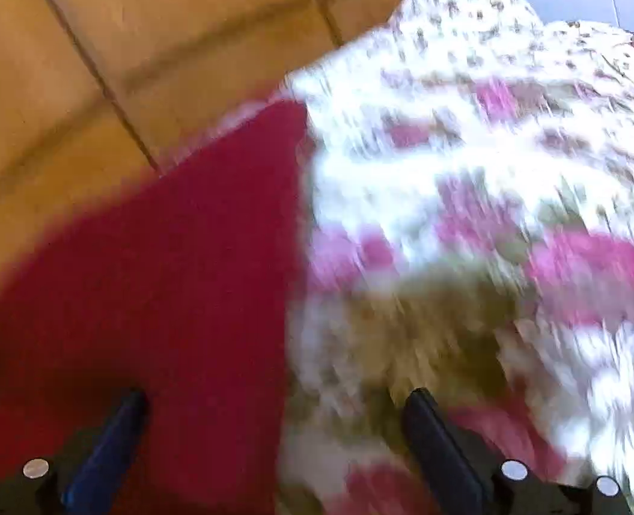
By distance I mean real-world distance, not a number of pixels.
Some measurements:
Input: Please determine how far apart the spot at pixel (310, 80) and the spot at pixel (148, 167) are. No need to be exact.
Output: 27cm.
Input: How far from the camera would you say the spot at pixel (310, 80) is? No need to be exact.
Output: 50cm.
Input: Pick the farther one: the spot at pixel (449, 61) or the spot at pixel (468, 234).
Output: The spot at pixel (449, 61).
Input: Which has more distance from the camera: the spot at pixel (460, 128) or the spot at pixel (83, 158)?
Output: The spot at pixel (83, 158).
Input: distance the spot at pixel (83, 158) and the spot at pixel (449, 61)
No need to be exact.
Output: 52cm.
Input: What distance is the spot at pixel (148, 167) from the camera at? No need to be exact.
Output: 52cm.
